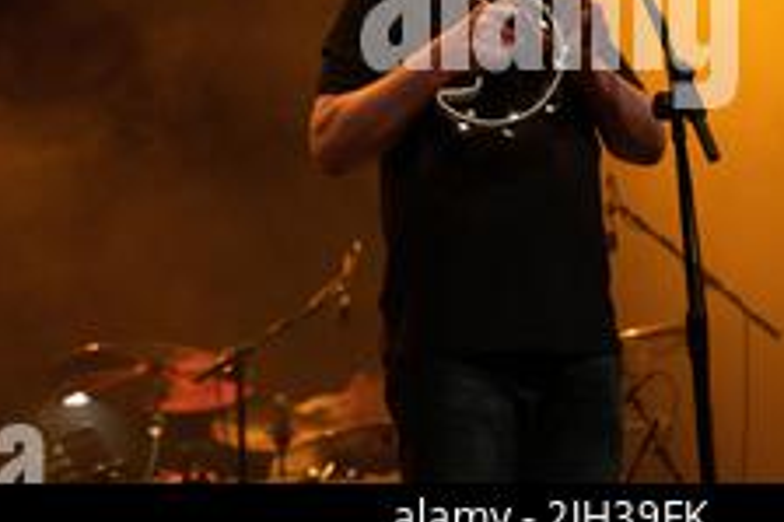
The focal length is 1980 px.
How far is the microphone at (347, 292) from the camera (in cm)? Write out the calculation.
Opposite edges: (357, 239), (341, 317)
Physical size across the line of sight ≈ 28.4 cm
Size in pixels = √((357 - 341)² + (317 - 239)²) = 80 px
Depth = focal length × physical size / size in pixels = 1980 × 28.4 / 80 = 702.9 cm
